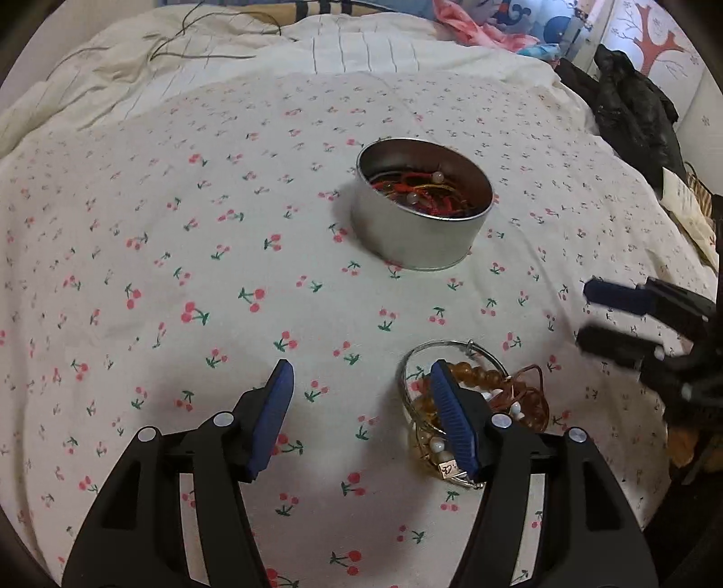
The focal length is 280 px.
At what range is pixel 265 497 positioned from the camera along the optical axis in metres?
0.10

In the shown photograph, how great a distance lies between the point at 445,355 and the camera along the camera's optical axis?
0.516 ft

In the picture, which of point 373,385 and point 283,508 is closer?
point 283,508

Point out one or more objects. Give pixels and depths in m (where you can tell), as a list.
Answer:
- cherry-print sheet [181,253]: 0.160 m
- round silver tin [420,208]
- thin silver bangle [409,362]

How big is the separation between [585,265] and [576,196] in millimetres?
117

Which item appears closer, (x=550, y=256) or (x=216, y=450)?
(x=216, y=450)

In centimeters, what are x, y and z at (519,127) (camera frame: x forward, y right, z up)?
(33.3, 25.6, 26.8)

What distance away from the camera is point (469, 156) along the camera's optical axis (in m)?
0.27

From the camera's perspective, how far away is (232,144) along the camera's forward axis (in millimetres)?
226

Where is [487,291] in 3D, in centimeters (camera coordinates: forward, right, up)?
(18.3, 9.0, 0.2)

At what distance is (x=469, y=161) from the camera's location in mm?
191

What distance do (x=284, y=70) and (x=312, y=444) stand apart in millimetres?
530

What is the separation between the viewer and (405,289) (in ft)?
0.58

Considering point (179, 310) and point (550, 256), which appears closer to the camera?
point (179, 310)

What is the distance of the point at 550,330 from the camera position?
174mm

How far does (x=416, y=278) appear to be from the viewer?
18.3 cm

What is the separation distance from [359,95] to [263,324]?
12.97 inches
